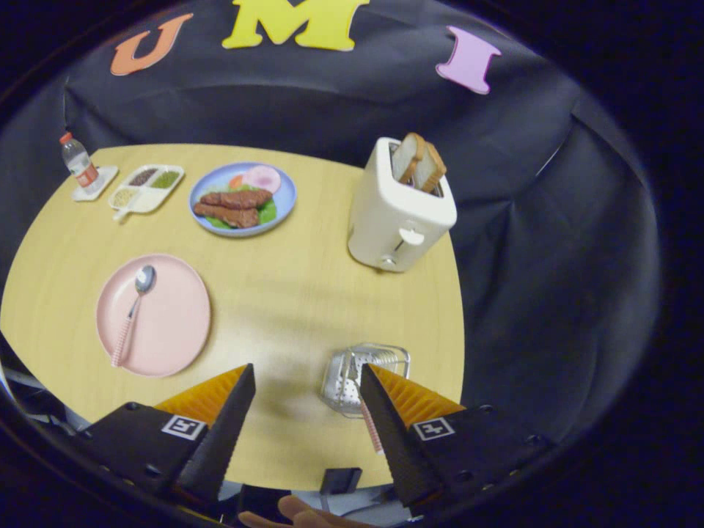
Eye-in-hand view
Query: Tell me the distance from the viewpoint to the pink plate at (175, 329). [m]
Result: 0.258m
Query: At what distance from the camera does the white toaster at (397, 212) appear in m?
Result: 0.301m
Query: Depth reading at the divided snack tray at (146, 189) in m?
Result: 0.335m
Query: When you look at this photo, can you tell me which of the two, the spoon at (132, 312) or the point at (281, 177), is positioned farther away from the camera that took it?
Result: the point at (281, 177)
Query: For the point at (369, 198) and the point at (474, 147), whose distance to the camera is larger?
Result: the point at (474, 147)
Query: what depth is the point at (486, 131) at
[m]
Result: 0.516m
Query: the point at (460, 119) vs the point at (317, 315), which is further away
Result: the point at (460, 119)
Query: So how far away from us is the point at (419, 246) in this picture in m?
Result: 0.352m
